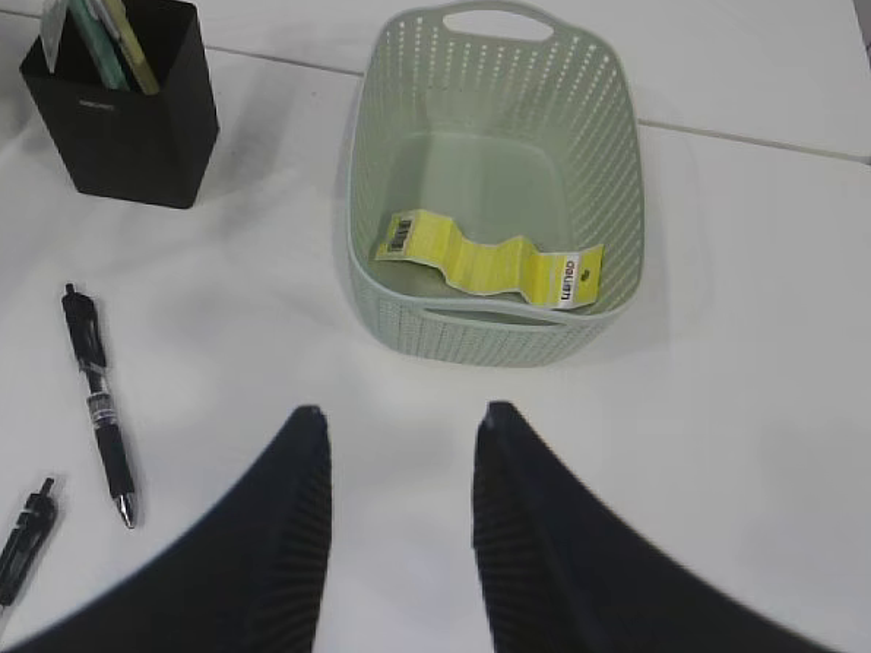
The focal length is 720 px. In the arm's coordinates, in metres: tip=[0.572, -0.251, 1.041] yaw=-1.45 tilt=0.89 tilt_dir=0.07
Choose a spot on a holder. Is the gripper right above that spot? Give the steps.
Holder: at (119, 100)
Going straight down, the gripper lands at: (356, 559)
Error right in the image ≈ -0.129 m
Error up in the image ≈ 0.220 m
Image right, in the arm's axes = (cos(yaw), sin(yaw)) = (cos(-1.45), sin(-1.45)) = (0.121, -0.993)
Image up, in the arm's axes = (-sin(yaw), cos(yaw)) = (0.993, 0.121)
Move = error right × image right + error up × image up = -0.129 × (0.121, -0.993) + 0.220 × (0.993, 0.121) = (0.203, 0.155) m
New position = tip + move = (0.572, -0.251) + (0.203, 0.155) = (0.775, -0.096) m
Length of the move = √(0.203² + 0.155²) = 0.255 m
Lined up (within 0.02 m)? 0.255 ≥ 0.02, so no
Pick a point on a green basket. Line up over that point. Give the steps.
Green basket: at (602, 140)
Going straight down, the gripper lands at: (356, 559)
Error right in the image ≈ 0.147 m
Error up in the image ≈ 0.236 m
Image right, in the arm's axes = (cos(yaw), sin(yaw)) = (cos(-1.45), sin(-1.45)) = (0.121, -0.993)
Image up, in the arm's axes = (-sin(yaw), cos(yaw)) = (0.993, 0.121)
Move = error right × image right + error up × image up = 0.147 × (0.121, -0.993) + 0.236 × (0.993, 0.121) = (0.252, -0.117) m
New position = tip + move = (0.572, -0.251) + (0.252, -0.117) = (0.824, -0.368) m
Length of the move = √(0.252² + (-0.117)²) = 0.278 m
Already lined up (within 0.02 m)? 0.278 ≥ 0.02, so no
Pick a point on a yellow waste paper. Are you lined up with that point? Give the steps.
Yellow waste paper: at (491, 260)
Going straight down, the gripper lands at: (356, 559)
Error right in the image ≈ 0.081 m
Error up in the image ≈ 0.172 m
Image right, in the arm's axes = (cos(yaw), sin(yaw)) = (cos(-1.45), sin(-1.45)) = (0.121, -0.993)
Image up, in the arm's axes = (-sin(yaw), cos(yaw)) = (0.993, 0.121)
Move = error right × image right + error up × image up = 0.081 × (0.121, -0.993) + 0.172 × (0.993, 0.121) = (0.181, -0.060) m
New position = tip + move = (0.572, -0.251) + (0.181, -0.060) = (0.753, -0.311) m
Length of the move = √(0.181² + (-0.060)²) = 0.191 m
Lined up (within 0.02 m)? 0.191 ≥ 0.02, so no
